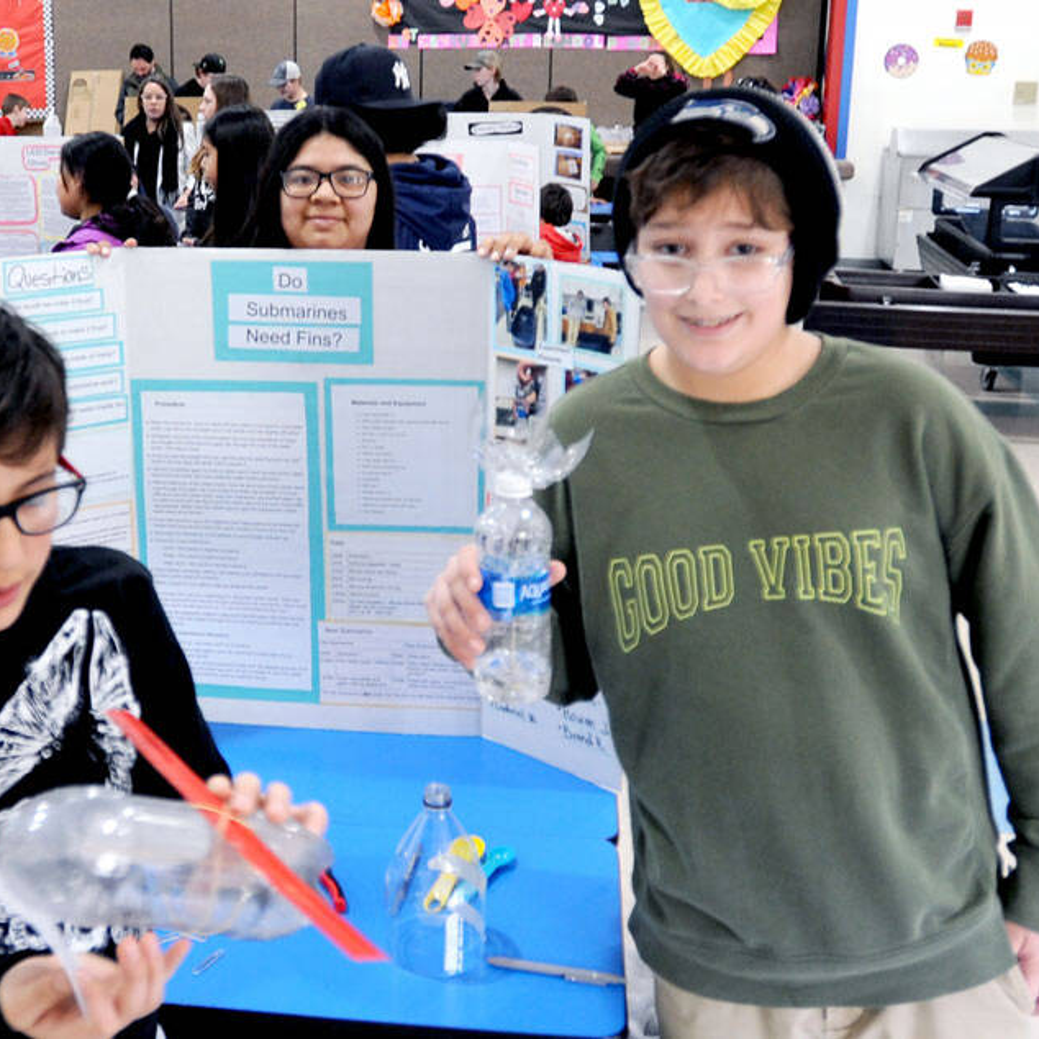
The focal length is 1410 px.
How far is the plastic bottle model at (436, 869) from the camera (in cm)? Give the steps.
Edges: (435, 781), (435, 978)
Actual size ≈ 25.9 cm
Size in the image = 978 − 781 = 197 px
Distance from the camera = focal length × actual size ÷ size in the image = 1410 × 25.9 ÷ 197 = 185.4 cm
